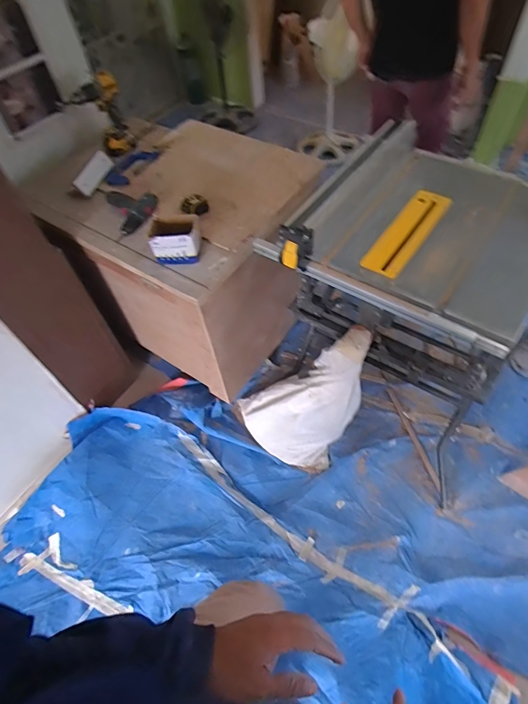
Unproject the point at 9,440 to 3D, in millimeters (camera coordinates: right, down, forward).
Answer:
(-1006, 349, 1601)

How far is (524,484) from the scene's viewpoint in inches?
55.83

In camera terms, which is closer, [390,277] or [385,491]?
[390,277]

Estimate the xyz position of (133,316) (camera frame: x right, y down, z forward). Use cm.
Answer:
(-54.8, -14.9, 169.6)

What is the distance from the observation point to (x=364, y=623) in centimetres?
128.6

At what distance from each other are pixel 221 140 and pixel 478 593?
1.789 metres

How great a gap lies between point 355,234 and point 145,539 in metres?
1.295

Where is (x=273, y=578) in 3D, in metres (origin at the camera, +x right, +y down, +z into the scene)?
(0.032, 0.772, 1.379)

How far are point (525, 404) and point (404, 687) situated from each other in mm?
1180

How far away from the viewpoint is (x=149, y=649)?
39.7 centimetres

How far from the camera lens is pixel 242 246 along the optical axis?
126.9cm

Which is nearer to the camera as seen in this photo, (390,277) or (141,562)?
(390,277)

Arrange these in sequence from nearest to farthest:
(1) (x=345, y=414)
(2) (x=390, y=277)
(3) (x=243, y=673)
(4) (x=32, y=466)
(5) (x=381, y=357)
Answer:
(3) (x=243, y=673) < (2) (x=390, y=277) < (5) (x=381, y=357) < (1) (x=345, y=414) < (4) (x=32, y=466)

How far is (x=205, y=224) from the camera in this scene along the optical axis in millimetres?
1317

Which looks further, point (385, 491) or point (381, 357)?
point (385, 491)

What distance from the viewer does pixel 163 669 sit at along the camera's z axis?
39.1 centimetres

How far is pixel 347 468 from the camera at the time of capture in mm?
1573

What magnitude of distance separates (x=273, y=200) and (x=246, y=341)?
509 mm

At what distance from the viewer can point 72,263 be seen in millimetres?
1481

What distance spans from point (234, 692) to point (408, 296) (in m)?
0.795

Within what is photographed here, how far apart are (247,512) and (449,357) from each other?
1.170m

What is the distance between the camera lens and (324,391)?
1282mm

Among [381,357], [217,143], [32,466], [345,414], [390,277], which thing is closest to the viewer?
[390,277]
